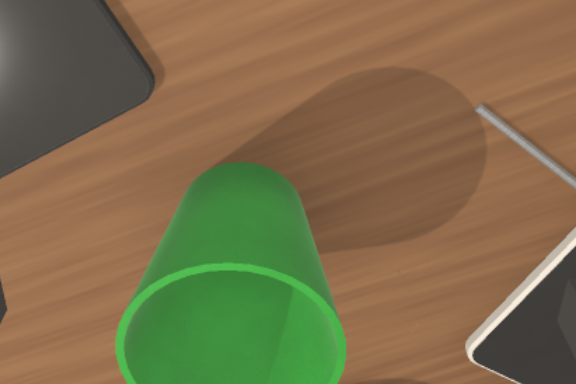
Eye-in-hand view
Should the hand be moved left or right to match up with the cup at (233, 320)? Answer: My answer: left.
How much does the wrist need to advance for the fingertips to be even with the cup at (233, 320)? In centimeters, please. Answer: I'd say 14.6 centimeters.
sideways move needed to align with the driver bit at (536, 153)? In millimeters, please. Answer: Maybe 108 millimeters right.
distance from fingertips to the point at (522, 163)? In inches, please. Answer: Approximately 8.9 inches.
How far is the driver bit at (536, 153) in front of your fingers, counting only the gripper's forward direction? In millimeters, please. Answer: About 181 millimeters.
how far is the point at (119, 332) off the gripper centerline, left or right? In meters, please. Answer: 0.056 meters left, more or less.
